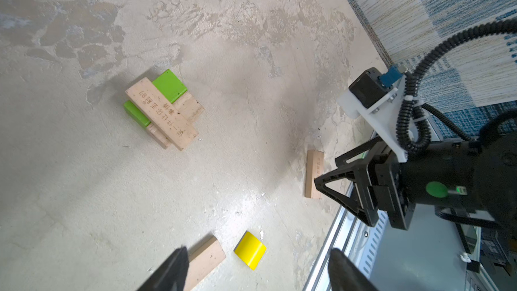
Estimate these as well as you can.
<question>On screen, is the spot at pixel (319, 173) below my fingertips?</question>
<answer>No.</answer>
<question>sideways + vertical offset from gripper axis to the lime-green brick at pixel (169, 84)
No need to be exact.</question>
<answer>0.10 m left and 0.03 m up.</answer>
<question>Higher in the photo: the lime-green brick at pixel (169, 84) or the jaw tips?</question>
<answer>The lime-green brick at pixel (169, 84).</answer>
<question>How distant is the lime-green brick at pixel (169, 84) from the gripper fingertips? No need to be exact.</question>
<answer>About 0.19 m.</answer>
